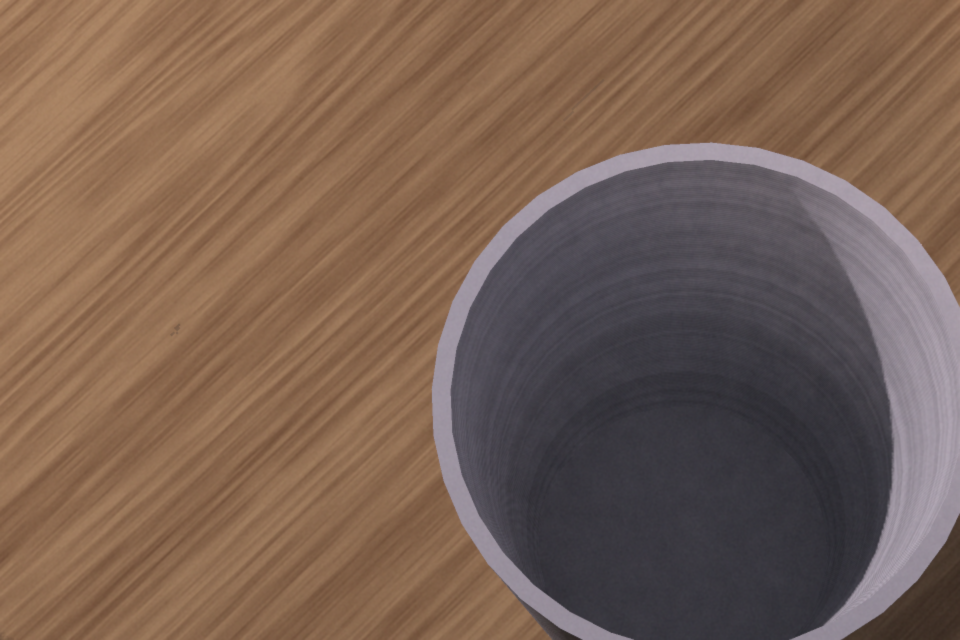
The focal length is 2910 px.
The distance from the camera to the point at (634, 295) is 51.8 centimeters.
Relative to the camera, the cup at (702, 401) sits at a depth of 56.3 centimeters.
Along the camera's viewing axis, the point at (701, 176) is 48.0 centimeters out.
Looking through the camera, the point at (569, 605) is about 55.5 centimeters away.
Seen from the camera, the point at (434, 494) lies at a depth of 56.6 centimeters.
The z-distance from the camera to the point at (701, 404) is 56.4 centimeters.
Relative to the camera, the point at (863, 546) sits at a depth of 52.1 centimeters.
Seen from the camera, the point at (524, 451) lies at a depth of 53.2 centimeters.
